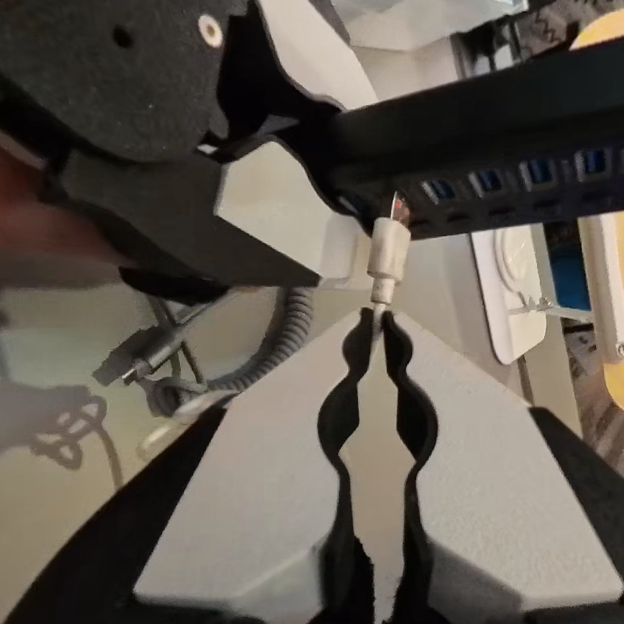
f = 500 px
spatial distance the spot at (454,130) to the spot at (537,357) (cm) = 53.2
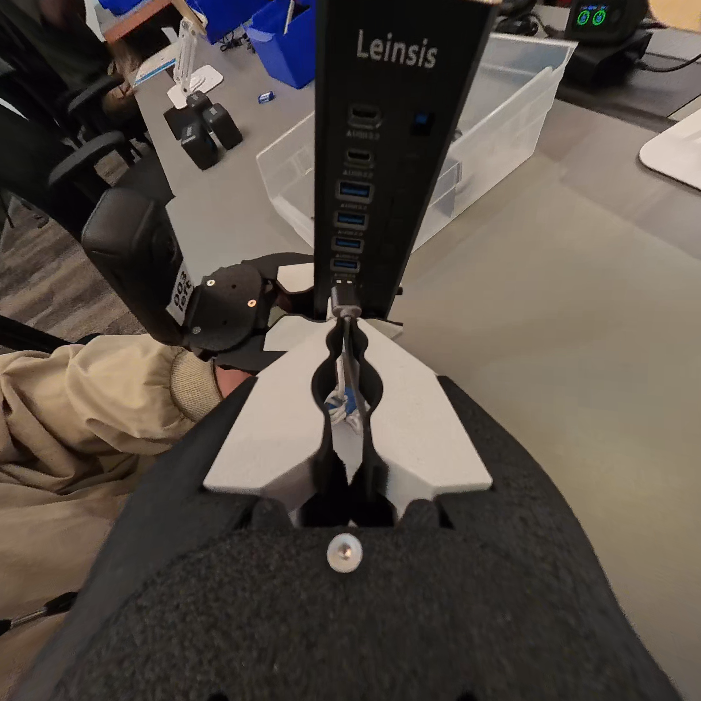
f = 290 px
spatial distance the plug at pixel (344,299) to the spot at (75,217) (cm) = 121.2
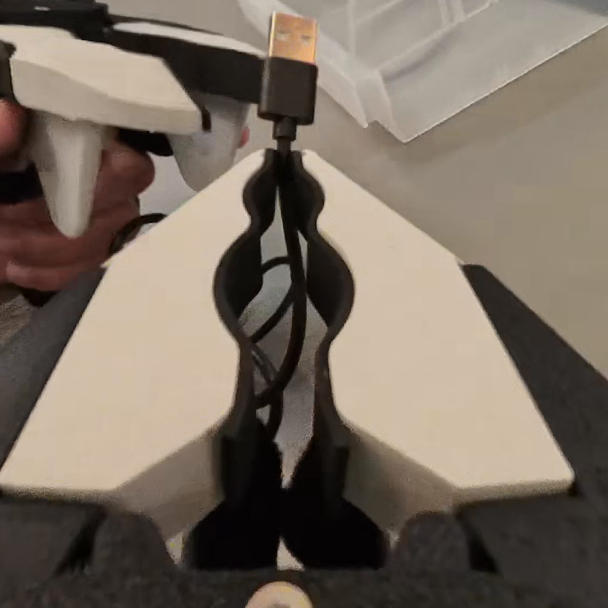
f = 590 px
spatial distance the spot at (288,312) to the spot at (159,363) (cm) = 18.2
